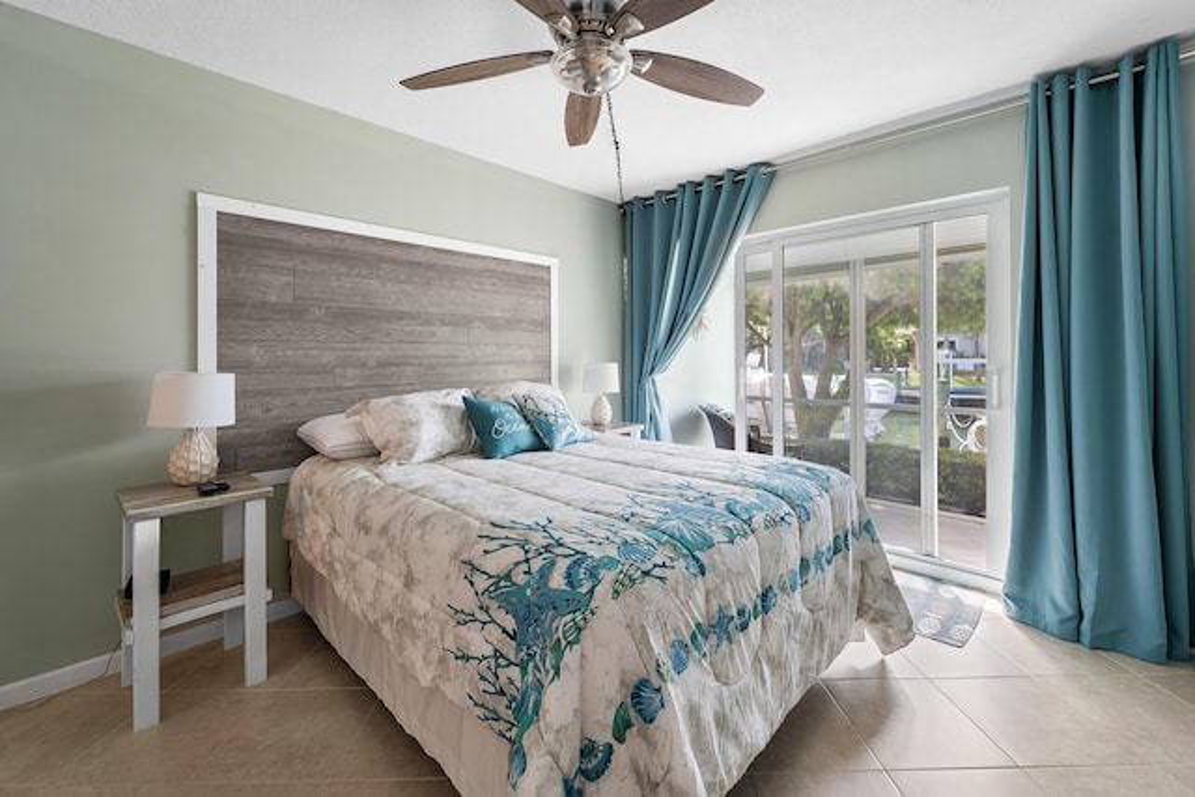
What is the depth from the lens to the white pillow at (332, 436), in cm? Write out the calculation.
Edge pixels: (297, 437), (364, 429)
Actual span across the view ≈ 31.5 cm
Apparent span = √((364 - 297)² + (437 - 429)²) = 67 px
Focal length ≈ 520 px
Depth = focal length · actual span / apparent span = 520 · 31.5 / 67 = 244.5 cm
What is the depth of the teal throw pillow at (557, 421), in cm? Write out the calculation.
Edge pixels: (526, 392), (564, 447)
Actual span across the view ≈ 34.6 cm
Apparent span = √((564 - 526)² + (447 - 392)²) = 67 px
Depth = focal length · actual span / apparent span = 520 · 34.6 / 67 = 268.5 cm
